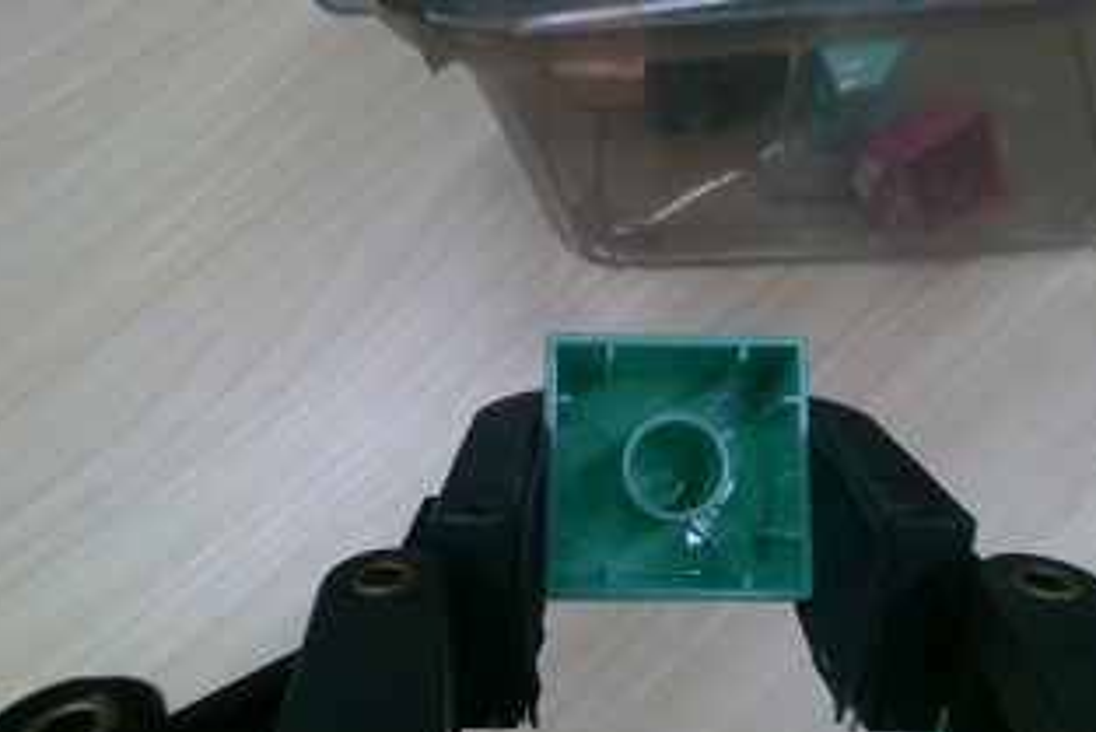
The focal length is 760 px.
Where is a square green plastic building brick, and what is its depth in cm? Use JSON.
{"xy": [649, 516], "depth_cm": 9.6}
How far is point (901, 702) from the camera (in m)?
0.078
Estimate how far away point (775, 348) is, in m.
0.094
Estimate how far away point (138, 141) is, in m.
0.297
